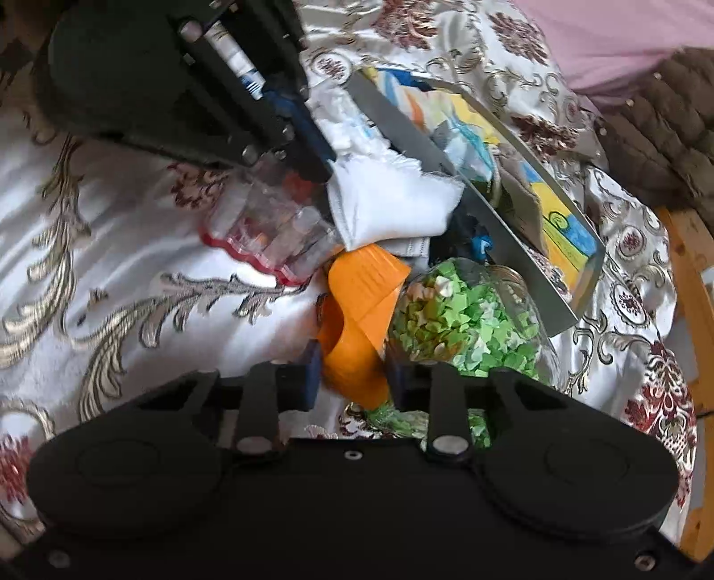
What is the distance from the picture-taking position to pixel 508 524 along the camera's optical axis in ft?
0.12

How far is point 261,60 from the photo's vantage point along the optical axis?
0.378 feet

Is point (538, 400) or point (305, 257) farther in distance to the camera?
point (305, 257)

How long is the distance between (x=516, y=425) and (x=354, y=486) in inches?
1.43

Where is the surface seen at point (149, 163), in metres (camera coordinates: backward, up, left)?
(-0.151, 0.068, 0.124)

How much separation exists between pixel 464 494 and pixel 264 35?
0.523 ft

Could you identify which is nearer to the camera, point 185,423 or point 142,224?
point 185,423

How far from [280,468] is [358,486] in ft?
0.05

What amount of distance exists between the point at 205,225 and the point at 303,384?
0.368 ft

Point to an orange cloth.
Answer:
(357, 312)

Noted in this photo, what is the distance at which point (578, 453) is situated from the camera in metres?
0.05

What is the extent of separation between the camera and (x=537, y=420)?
0.06 meters

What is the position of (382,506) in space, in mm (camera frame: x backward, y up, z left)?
(-44, -35, -3)

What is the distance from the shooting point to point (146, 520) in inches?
1.28

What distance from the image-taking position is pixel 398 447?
61 millimetres

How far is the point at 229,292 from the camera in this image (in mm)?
151

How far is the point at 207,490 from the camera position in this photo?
4.1 centimetres

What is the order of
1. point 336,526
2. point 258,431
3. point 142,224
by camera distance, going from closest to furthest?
1. point 336,526
2. point 258,431
3. point 142,224
